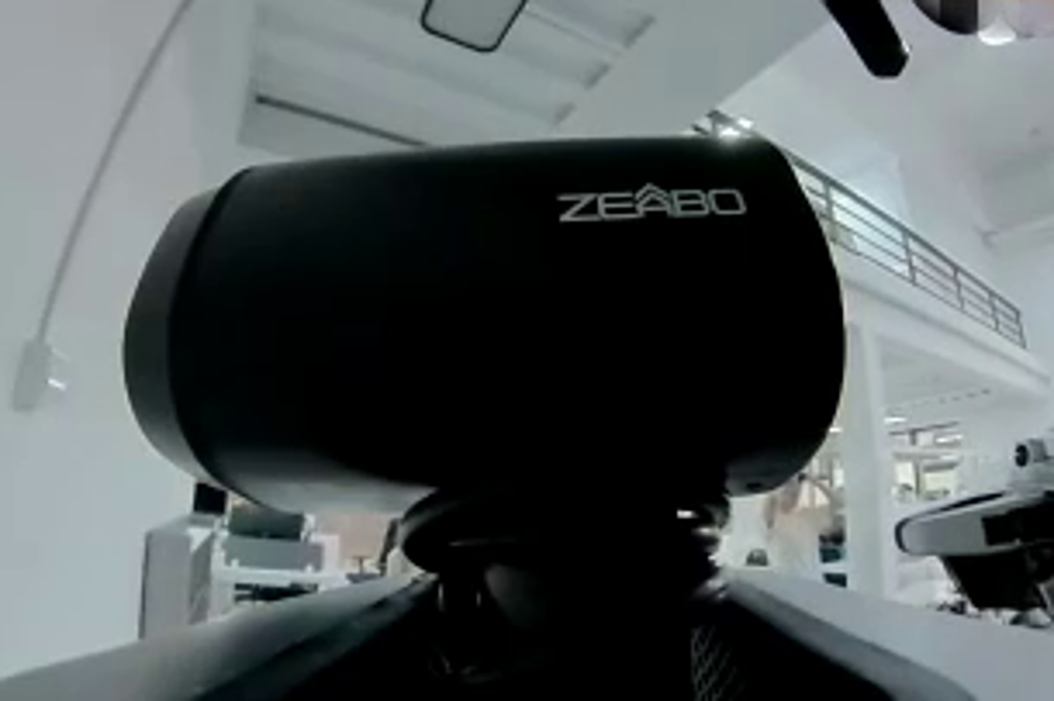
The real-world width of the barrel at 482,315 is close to 6.6 centimetres.
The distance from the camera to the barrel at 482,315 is 9.0 centimetres.
